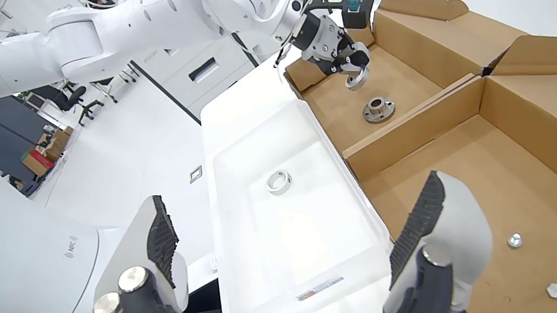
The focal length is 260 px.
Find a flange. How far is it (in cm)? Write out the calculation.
Position in the image: (378, 110)
Edge pixels: (367, 122), (389, 99)
Size in pixels = sqrt((389 - 367)^2 + (122 - 99)^2) = 32 px
Physical size: about 5.7 cm
Depth = focal length * physical size / size in pixels = 260 * 5.7 / 32 = 46.3 cm
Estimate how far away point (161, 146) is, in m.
2.513
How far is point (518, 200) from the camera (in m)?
0.290
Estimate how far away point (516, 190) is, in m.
0.298
